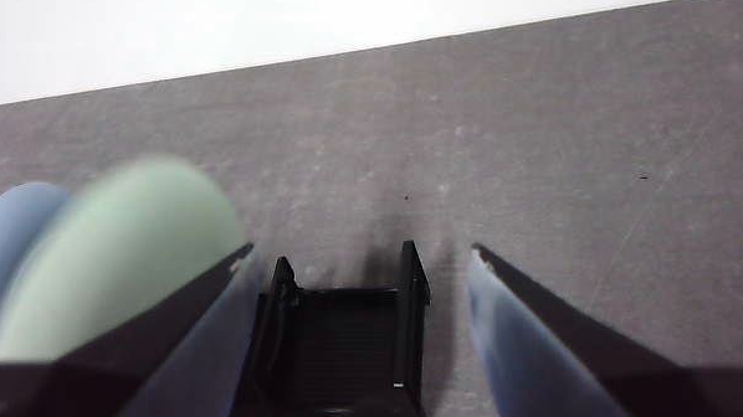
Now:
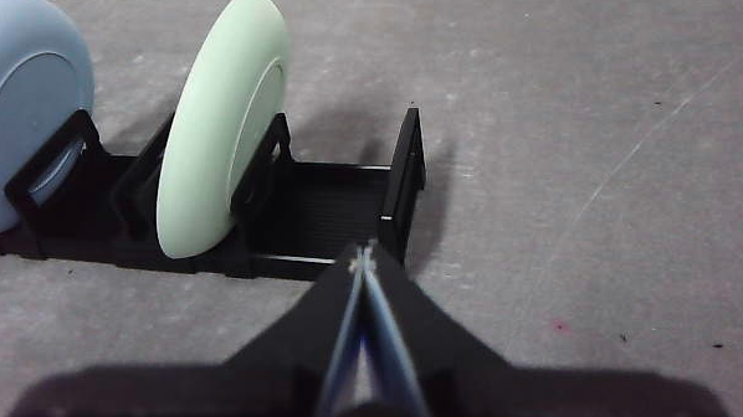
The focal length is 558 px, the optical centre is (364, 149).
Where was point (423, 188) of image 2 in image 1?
[428, 303]
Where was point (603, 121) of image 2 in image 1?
[593, 205]
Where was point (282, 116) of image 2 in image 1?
[282, 258]
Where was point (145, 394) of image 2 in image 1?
on the gripper
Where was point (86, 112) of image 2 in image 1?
hidden
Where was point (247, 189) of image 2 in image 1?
[262, 354]
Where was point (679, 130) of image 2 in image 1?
[667, 211]
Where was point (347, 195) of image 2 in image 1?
[357, 320]
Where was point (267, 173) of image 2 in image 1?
[278, 313]
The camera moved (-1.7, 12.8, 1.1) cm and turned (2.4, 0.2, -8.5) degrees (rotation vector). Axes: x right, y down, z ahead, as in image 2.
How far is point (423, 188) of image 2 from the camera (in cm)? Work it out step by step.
In image 1: (428, 303)
Lens distortion: small
Without the rotation = (428, 303) rotated by (-2.4, -0.2, 8.5) degrees = (401, 336)
Shift in y = 336 - 188 = 148 px
Pixels from centre = 336 - 149 = 187 px
Depth = (focal length * move down - pixels from centre * move ahead) / shift = (558 * 12.8 - 187 * 1.1) / 148 = (7142.4 - 205.7) / 148 = 6936.7 / 148 = 46.9 cm
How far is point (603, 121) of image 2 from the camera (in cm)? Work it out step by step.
In image 1: (593, 205)
Lens distortion: small
Without the rotation = (593, 205) rotated by (-2.4, -0.2, 8.5) degrees = (580, 262)
Shift in y = 262 - 121 = 141 px
Pixels from centre = 262 - 149 = 113 px
Depth = (focal length * move down - pixels from centre * move ahead) / shift = (558 * 12.8 - 113 * 1.1) / 141 = (7142.4 - 124.3) / 141 = 7018.1 / 141 = 49.8 cm
